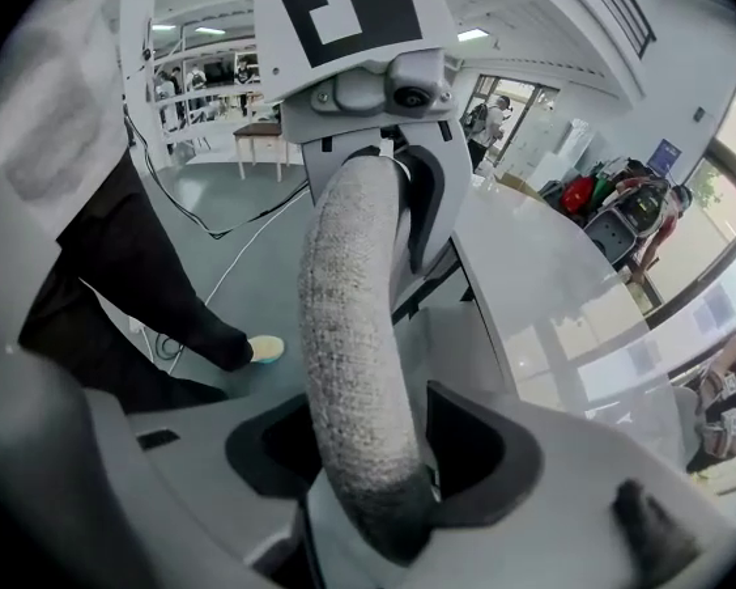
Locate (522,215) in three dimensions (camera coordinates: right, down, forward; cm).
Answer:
(30.0, -15.4, 30.4)

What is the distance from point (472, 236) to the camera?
21.2cm

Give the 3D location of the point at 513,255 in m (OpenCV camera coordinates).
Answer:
(0.184, -0.048, 0.210)

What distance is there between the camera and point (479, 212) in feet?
0.841

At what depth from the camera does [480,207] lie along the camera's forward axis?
0.270 m

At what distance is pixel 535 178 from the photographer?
6.895 feet

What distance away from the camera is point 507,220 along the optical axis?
269mm

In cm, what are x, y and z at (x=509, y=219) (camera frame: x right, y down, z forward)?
(23.8, -12.7, 27.4)

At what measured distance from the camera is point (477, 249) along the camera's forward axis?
0.655 ft

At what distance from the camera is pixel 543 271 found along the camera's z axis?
210 millimetres

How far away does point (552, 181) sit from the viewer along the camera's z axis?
183.3 centimetres

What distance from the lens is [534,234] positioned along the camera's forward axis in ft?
0.876
